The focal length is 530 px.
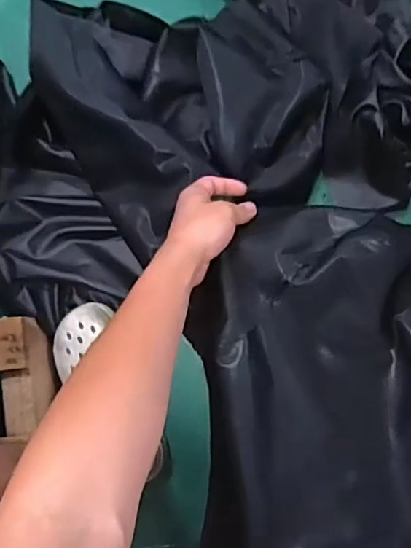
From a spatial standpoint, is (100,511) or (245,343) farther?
(245,343)

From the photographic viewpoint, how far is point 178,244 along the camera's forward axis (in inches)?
19.21

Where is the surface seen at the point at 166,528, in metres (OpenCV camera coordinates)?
(-0.058, 0.376, 0.766)

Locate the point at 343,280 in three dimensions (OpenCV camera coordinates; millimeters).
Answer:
(140, 7, 526)

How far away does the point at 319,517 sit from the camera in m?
0.53

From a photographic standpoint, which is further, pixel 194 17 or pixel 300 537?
pixel 194 17

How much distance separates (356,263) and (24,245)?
1.731ft

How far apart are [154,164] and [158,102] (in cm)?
10.4

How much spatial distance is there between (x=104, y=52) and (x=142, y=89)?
6.6 centimetres

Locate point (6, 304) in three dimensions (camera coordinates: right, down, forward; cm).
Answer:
(-29.0, 4.6, 80.0)

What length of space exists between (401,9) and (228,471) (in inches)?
28.33

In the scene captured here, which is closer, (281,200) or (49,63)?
(49,63)

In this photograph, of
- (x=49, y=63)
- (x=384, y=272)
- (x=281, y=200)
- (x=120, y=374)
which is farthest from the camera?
(x=281, y=200)

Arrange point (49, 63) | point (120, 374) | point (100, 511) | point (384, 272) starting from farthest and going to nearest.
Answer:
1. point (49, 63)
2. point (384, 272)
3. point (120, 374)
4. point (100, 511)

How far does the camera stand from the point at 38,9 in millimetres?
710

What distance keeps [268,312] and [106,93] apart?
15.22 inches

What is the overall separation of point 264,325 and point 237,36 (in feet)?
1.60

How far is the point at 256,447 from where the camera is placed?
536 mm

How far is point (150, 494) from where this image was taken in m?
0.77

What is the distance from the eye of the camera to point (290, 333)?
0.55 m

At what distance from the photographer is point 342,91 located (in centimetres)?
80.2

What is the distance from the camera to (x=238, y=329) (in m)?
0.55

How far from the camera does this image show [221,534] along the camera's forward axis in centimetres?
55.3
